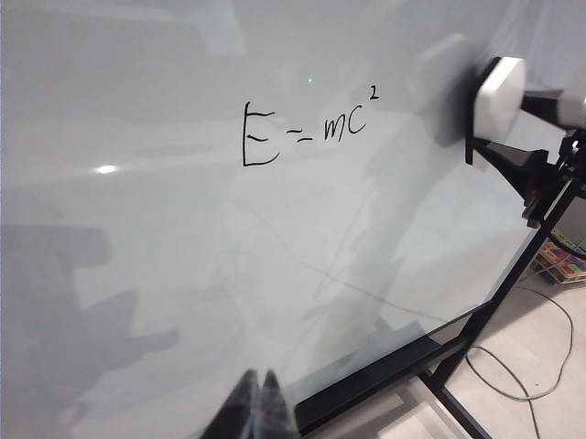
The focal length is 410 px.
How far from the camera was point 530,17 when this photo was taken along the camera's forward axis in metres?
0.423

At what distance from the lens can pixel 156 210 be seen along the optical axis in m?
0.297

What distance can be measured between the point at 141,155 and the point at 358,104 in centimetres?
18.1

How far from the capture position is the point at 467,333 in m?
1.098

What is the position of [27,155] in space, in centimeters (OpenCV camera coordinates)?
(-15.0, -3.6, 22.9)

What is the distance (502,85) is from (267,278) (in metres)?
0.299

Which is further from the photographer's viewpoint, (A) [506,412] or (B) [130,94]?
(A) [506,412]

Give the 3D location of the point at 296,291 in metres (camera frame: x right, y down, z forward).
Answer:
(-0.005, 0.079, 0.463)

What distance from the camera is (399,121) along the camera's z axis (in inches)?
15.49

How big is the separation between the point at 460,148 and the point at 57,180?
41.2cm

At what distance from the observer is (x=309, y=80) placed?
0.307m

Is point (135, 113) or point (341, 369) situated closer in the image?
point (135, 113)

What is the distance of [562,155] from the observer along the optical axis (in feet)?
1.276

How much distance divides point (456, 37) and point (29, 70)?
331mm

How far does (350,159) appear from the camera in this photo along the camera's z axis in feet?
1.263

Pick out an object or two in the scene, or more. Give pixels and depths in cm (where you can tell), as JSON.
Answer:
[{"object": "eraser", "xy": [499, 99], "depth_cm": 41.3}, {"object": "black stand", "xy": [477, 330]}, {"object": "cable", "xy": [526, 395]}]

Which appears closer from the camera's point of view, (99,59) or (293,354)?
(99,59)

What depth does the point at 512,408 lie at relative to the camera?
138.0 cm
